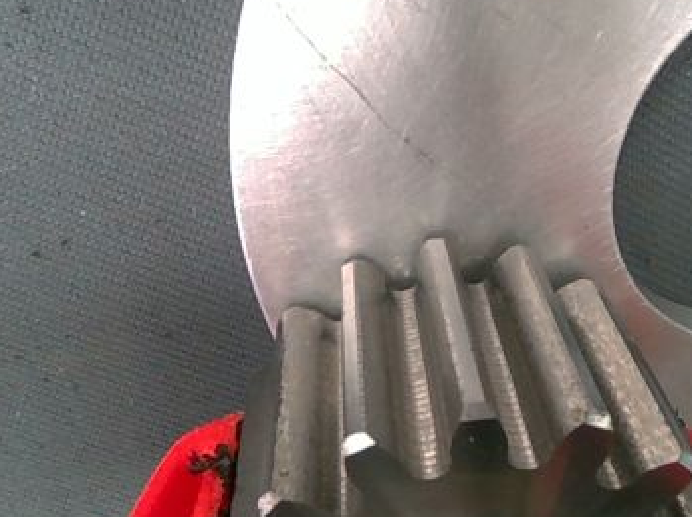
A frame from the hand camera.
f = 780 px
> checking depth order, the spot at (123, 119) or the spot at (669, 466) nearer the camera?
The spot at (669, 466) is the nearer one.
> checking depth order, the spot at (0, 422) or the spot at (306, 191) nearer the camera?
The spot at (306, 191) is the nearer one.
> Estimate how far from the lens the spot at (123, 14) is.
Approximately 85 mm.
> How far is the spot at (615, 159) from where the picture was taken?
I'd estimate 88 mm.
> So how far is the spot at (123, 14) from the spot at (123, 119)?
About 12 mm, straight-line.
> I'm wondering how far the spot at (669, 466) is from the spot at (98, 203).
That's roughly 70 mm.
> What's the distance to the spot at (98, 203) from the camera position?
The camera is 96 mm from the spot at (98, 203).
